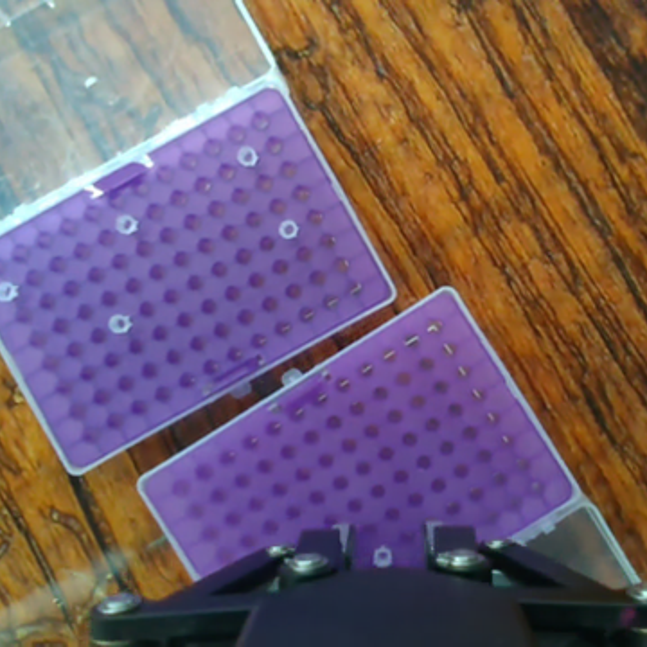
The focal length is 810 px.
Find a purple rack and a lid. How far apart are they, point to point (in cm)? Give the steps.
Purple rack: at (198, 268), depth ≈ 26.3 cm
Lid: at (38, 88), depth ≈ 30.6 cm
Gap in the image plane ≈ 9.9 cm
Depth gap = 30.6 - 26.3 = 4.3 cm
Straight-line distance = √(gap in the image plane² + depth gap²) = √(9.9² + 4.3²) = 10.8 cm
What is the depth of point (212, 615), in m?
0.114
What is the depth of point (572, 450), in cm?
30.9
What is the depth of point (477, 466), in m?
0.264
